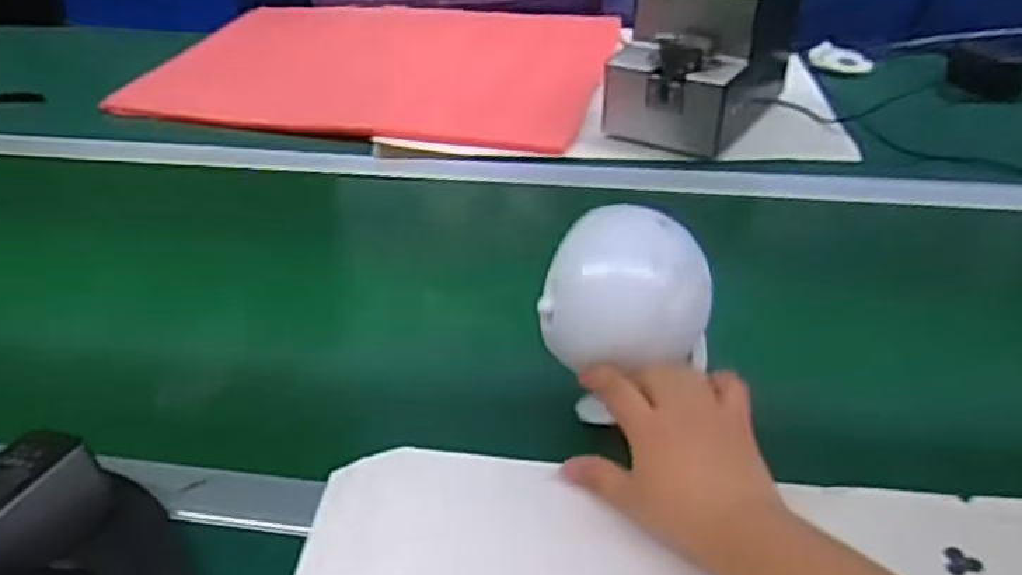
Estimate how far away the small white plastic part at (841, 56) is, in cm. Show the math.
Endpoints: (806, 51), (872, 72)
Actual size: about 8.0 cm
Size in the image = sqrt((872 - 806)^2 + (72 - 51)^2) = 69 px
Focal length: about 860 px
Distance = focal length * actual size / size in the image = 860 * 8.0 / 69 = 99.7 cm
